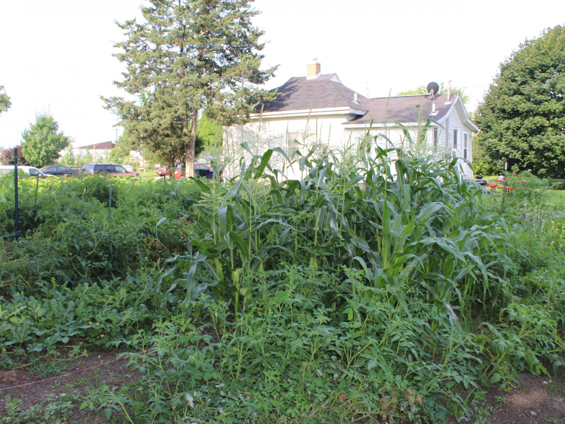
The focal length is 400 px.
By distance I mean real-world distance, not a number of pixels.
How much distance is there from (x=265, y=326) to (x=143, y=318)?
1.02m

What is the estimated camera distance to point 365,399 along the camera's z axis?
2163mm

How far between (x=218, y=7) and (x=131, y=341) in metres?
22.1

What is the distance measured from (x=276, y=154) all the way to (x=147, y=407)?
2.40 meters

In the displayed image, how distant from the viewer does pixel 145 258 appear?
4.00 metres

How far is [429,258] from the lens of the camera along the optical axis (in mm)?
3084

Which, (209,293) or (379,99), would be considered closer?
(209,293)

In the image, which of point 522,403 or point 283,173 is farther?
point 283,173

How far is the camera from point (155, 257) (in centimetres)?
455

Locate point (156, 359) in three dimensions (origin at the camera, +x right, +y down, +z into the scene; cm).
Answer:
(-75, 88, 236)

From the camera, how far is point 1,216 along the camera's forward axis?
4479mm

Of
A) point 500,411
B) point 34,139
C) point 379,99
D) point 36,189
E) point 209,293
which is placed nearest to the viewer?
point 500,411

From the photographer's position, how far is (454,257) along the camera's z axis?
2927mm

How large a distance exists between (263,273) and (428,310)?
1183 mm

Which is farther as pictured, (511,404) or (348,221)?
(348,221)

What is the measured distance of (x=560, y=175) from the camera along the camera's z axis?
23.2 metres

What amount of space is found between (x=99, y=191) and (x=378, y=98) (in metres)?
17.3

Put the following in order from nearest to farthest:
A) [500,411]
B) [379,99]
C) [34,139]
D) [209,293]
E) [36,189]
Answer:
[500,411] → [209,293] → [36,189] → [379,99] → [34,139]

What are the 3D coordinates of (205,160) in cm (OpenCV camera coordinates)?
(-62, -42, 318)

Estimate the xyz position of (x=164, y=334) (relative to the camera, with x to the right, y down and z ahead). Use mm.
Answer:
(-871, 902, 2915)

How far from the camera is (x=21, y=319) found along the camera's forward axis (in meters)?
2.69

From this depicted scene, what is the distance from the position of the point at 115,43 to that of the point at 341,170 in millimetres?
22380

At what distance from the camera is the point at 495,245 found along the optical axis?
3.58 metres
